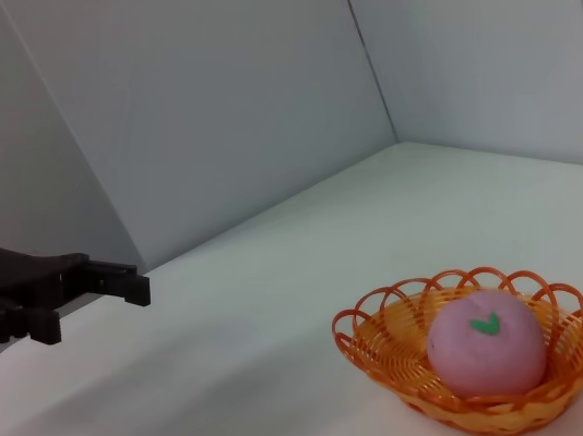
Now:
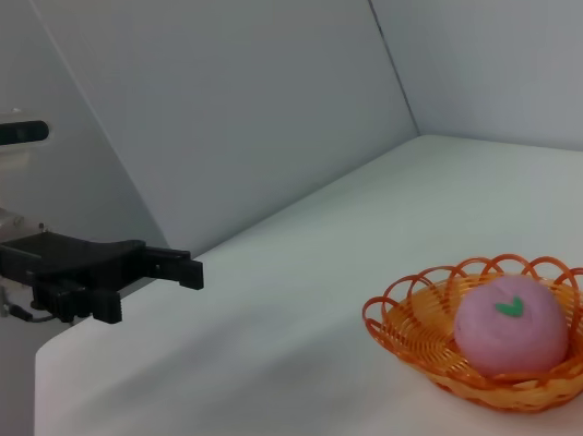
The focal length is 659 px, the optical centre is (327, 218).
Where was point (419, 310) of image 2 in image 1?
[392, 324]
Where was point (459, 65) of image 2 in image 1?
[439, 72]
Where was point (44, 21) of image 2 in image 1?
[10, 14]
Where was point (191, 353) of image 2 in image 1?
[153, 365]
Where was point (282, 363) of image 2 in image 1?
[247, 377]
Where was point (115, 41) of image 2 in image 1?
[84, 37]
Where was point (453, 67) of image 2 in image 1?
[434, 73]
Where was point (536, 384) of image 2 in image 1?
[512, 407]
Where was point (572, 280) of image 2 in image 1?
[551, 296]
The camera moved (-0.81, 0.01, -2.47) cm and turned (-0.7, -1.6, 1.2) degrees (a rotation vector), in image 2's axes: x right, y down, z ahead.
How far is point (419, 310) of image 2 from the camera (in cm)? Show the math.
Same point in image 1: (392, 324)
Lens distortion: small
With the camera's turn undone = (392, 324) rotated by (0.7, 1.6, -1.2) degrees = (413, 315)
Disparity in x = 413 - 419 = -6 px, too small to triangulate
Estimated depth ~ 49.5 cm
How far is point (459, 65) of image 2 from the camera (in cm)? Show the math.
Same point in image 1: (439, 72)
Lens distortion: small
With the camera's turn undone = (439, 72) rotated by (0.7, 1.6, -1.2) degrees = (455, 60)
Disparity in y = 60 - 65 = -5 px, too small to triangulate
Estimated depth ~ 81.8 cm
